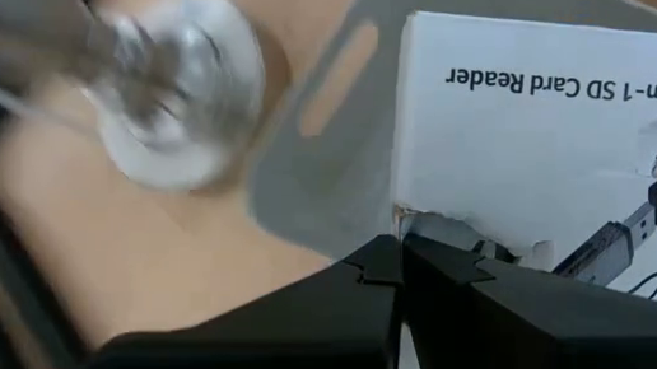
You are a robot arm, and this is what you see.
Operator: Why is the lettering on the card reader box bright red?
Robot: It isn't red; the lettering is black.
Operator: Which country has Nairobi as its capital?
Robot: Kenya
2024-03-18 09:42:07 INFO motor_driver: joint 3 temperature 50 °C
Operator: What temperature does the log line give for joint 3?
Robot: 50 °C
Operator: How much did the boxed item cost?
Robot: Can't tell from the photo.
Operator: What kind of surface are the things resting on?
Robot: They are on a light tan or beige surface that looks like a tabletop.
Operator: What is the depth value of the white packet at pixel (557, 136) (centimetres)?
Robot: 9.7 cm
